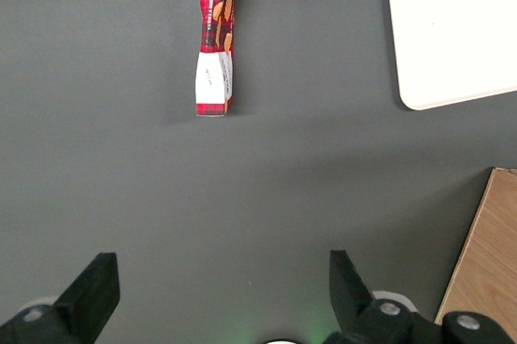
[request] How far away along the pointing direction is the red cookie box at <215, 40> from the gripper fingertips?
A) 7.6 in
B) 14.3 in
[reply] B
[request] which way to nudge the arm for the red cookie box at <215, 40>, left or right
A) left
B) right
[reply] A
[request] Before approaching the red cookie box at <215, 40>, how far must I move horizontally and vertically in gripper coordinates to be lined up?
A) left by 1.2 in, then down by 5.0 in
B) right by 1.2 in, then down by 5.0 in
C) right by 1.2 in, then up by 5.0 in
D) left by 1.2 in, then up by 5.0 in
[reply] D
